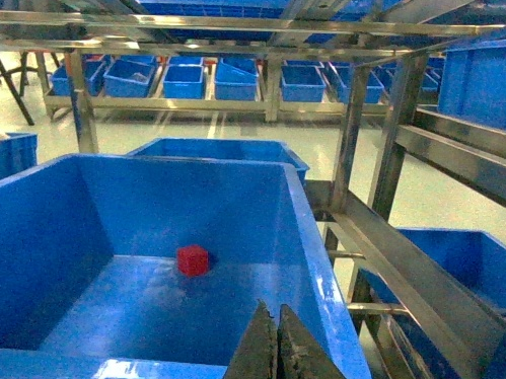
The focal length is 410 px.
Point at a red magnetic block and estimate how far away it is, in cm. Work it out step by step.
Position in the image: (192, 256)
Opposite edges: (177, 260), (208, 260)
Size in pixels = 208 - 177 = 31 px
Real size: about 4.7 cm
Distance from the camera = focal length * real size / size in pixels = 410 * 4.7 / 31 = 62.2 cm
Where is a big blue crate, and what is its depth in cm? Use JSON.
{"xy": [61, 342], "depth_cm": 46.7}
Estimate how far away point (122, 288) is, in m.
0.585
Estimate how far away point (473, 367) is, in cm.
46.6
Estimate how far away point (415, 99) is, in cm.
90.6
